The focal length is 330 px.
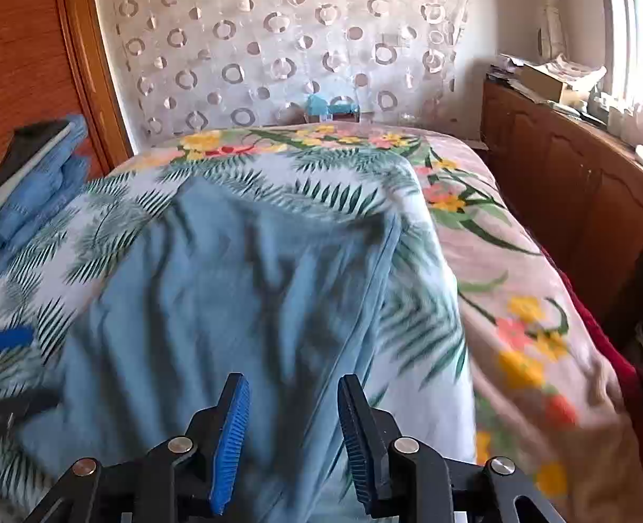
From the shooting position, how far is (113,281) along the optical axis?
21.7cm

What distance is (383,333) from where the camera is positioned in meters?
0.179

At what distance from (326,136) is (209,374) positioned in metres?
1.133

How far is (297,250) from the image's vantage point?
23.3cm

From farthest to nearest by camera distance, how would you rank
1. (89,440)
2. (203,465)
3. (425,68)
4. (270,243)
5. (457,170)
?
(425,68) > (457,170) > (270,243) > (89,440) > (203,465)

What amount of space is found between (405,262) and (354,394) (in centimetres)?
13.8

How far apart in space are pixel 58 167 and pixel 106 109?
6.495 ft

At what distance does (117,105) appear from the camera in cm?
185.4

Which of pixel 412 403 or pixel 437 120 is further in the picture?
pixel 437 120

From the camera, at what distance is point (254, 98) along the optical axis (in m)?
1.877

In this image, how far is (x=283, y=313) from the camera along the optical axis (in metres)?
0.190

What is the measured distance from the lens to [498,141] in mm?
1653

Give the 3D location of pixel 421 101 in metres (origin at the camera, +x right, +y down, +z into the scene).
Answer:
(0.637, -1.016, 1.821)

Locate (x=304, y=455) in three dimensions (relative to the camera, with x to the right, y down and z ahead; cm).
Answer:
(-0.6, 8.4, 12.5)

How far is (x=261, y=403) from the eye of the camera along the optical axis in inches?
5.82

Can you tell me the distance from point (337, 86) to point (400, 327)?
6.550ft

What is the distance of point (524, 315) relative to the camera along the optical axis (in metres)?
0.493

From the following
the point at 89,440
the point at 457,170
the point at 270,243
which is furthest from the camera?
the point at 457,170

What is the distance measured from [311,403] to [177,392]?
7.2 centimetres

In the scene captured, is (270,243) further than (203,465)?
Yes

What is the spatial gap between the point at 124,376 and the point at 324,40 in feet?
6.741

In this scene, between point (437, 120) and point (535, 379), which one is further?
point (437, 120)

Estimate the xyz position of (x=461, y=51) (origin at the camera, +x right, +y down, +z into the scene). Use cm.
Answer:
(89.4, -133.2, 161.1)
